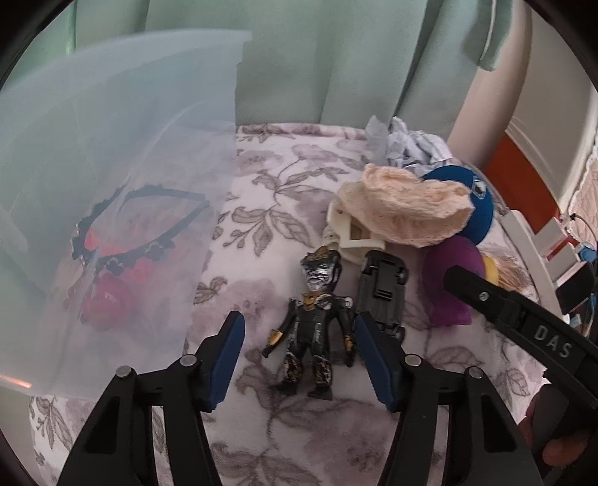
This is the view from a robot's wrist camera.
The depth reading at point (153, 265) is ninety-eight millimetres.
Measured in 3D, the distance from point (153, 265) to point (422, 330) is one hundred eighty-two millimetres.
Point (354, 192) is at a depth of one hundred sixty-one millimetres.
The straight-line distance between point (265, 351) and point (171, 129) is one hundred thirty-seven millimetres.
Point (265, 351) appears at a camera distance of one hundred thirty-five millimetres.
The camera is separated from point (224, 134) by one hundred eighty millimetres.
